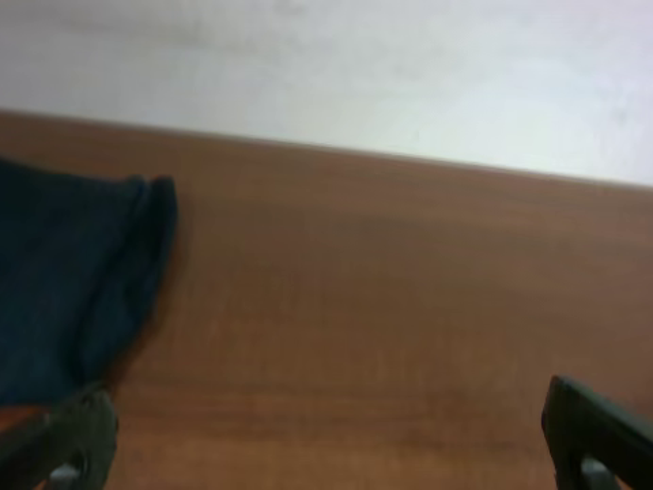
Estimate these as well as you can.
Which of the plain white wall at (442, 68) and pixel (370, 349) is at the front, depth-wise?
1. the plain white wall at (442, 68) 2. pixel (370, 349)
2
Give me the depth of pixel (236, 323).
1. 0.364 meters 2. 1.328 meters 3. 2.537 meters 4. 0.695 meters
1
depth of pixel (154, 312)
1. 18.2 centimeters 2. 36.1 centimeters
2
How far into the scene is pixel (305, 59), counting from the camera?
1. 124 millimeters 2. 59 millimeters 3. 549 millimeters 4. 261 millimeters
3
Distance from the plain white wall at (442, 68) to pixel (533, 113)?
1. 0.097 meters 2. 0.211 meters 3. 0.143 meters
3
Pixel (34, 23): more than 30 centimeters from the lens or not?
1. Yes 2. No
1
